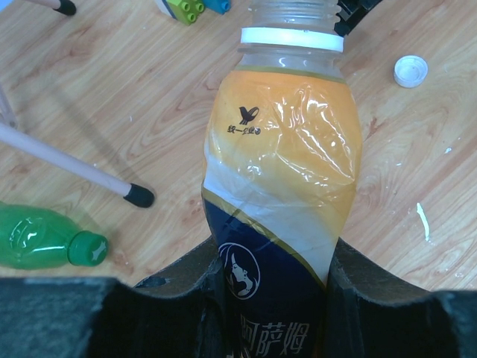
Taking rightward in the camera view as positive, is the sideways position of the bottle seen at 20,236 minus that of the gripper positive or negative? negative
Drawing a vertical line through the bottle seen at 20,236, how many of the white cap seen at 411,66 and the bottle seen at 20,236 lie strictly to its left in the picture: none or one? none
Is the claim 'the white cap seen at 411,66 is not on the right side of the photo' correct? no
